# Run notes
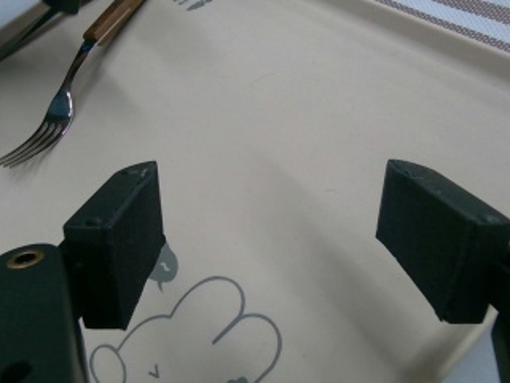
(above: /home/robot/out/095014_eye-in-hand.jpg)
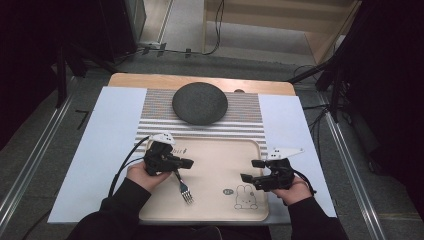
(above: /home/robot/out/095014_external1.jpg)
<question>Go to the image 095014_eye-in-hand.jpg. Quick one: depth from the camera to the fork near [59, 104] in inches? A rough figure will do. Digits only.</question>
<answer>9</answer>
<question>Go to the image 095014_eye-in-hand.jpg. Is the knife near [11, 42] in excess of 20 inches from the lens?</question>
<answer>no</answer>
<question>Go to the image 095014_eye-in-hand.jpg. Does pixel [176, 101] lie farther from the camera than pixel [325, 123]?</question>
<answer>yes</answer>
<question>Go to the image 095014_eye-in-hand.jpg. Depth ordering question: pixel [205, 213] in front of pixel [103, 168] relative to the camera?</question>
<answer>yes</answer>
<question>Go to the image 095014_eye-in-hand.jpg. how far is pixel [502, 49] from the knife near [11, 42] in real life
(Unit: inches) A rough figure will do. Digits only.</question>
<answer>14</answer>
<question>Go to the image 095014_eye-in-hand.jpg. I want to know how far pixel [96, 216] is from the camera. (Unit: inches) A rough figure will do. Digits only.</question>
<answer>3</answer>
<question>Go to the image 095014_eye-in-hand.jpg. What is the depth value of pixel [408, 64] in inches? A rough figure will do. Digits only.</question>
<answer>7</answer>
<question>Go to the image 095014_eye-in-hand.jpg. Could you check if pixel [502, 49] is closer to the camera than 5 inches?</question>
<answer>no</answer>
